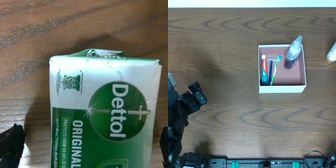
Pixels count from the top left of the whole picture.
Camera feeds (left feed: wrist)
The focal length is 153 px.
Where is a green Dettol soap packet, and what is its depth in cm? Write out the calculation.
Pixel: (105, 107)
Opposite edges: (50, 108), (156, 108)
Size in the image = 156 - 50 = 106 px
Actual size: about 5.0 cm
Distance = focal length * actual size / size in the image = 153 * 5.0 / 106 = 7.2 cm
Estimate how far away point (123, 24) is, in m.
0.097
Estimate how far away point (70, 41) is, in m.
0.097
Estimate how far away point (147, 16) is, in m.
0.097
